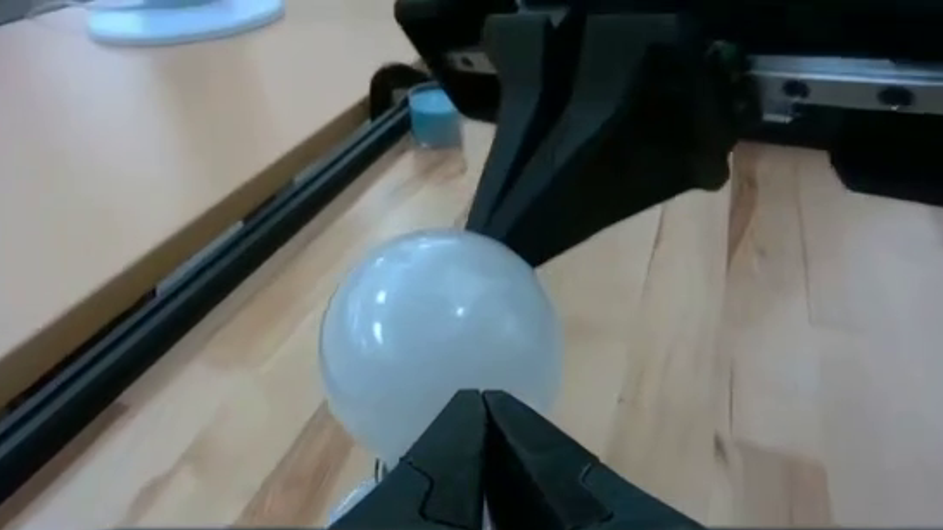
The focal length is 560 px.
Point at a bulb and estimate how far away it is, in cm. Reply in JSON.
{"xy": [439, 320], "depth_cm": 12.3}
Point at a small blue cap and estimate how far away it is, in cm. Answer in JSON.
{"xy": [436, 119], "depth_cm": 49.3}
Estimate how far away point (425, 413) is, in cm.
12.1
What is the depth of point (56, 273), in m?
0.370
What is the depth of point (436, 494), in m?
0.064
